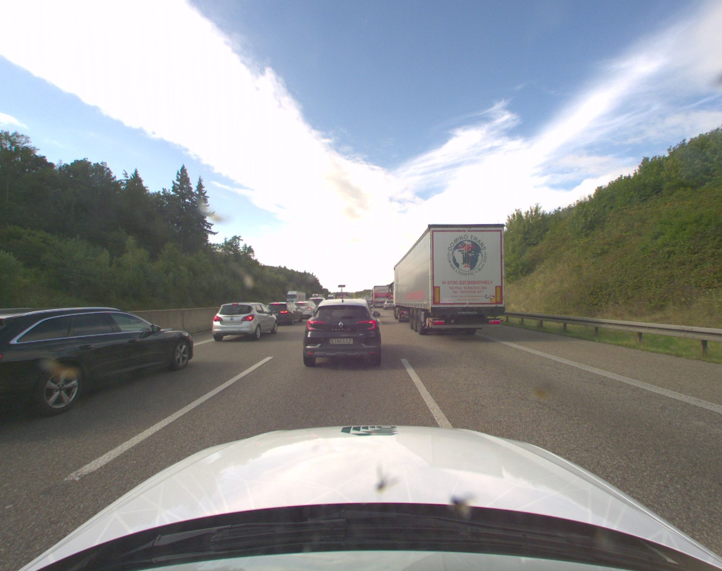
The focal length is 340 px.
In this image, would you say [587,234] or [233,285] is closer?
[587,234]

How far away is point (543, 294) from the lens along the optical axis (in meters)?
25.9

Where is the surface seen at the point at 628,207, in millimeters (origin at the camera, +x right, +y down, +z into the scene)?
(23737, -6803, 29985)

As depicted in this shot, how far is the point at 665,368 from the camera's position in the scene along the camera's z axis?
689cm

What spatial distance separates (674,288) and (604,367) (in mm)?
11018

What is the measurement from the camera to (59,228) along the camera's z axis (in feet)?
213

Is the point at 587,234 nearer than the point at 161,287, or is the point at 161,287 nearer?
the point at 587,234

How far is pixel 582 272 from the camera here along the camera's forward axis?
81.8 ft

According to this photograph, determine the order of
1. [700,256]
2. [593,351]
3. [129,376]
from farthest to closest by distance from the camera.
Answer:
[700,256] → [593,351] → [129,376]

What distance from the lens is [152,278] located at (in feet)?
164

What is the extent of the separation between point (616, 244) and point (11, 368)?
29052mm

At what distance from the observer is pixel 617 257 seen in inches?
768

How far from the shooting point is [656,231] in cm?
1723

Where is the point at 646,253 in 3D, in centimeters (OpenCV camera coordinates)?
(1464, -159, 1723)

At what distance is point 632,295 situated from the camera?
15.8 m

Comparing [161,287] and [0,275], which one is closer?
[0,275]

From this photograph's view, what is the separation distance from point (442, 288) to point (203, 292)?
199ft

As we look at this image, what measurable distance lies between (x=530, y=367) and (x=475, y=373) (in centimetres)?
145

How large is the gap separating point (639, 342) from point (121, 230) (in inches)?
3335

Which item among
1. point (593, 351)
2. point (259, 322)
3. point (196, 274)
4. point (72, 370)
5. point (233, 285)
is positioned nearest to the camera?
point (72, 370)

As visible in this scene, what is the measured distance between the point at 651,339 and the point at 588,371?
8.31 meters

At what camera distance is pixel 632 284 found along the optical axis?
16018 millimetres

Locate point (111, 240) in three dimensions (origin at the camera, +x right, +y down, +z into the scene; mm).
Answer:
(-51072, -8868, 69789)
